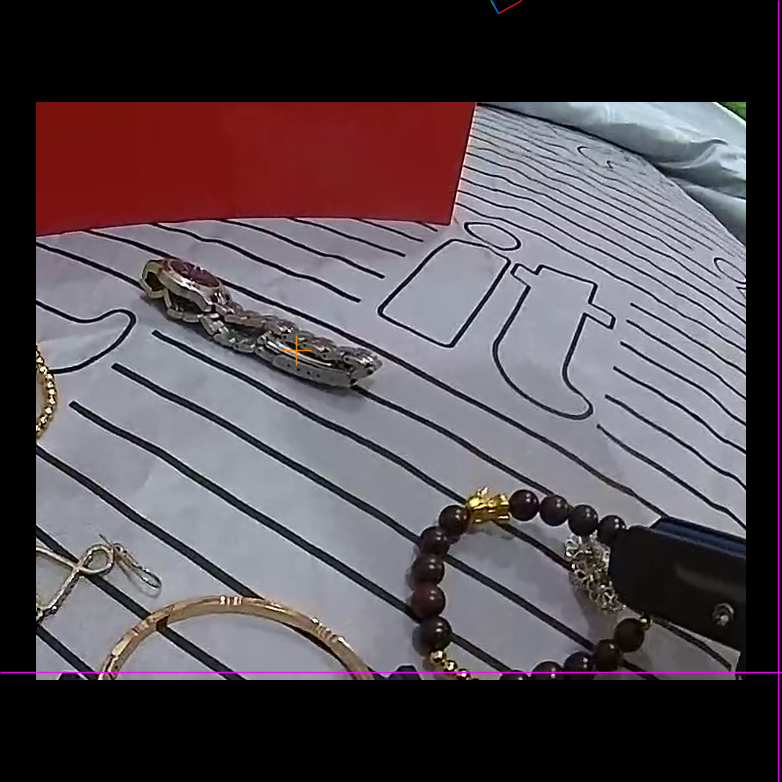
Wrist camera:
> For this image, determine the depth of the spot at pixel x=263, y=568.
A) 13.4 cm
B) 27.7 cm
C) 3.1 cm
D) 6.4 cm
A
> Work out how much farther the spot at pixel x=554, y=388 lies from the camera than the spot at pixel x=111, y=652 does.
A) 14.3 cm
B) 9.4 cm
B
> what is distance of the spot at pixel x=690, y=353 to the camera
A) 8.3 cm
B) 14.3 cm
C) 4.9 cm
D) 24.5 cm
D
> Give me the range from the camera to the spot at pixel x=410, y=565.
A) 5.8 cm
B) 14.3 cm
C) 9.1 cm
B
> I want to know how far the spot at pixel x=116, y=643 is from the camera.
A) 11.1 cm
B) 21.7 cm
A
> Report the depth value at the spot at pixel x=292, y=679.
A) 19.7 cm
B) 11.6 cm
B
